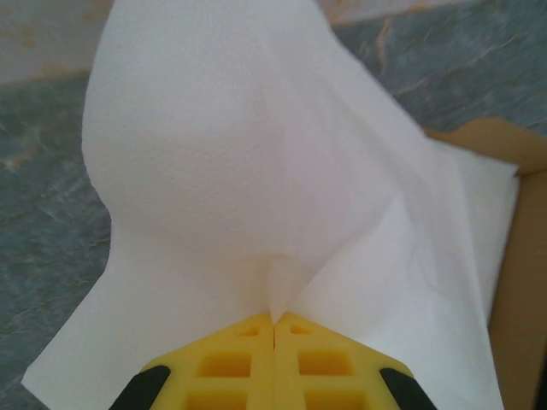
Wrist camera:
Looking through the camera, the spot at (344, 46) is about 25.5 centimeters away.
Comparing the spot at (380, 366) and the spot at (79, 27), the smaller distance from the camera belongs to the spot at (380, 366).
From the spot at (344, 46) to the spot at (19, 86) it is 24.0 centimeters.
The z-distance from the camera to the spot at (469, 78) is 25.6 centimeters.
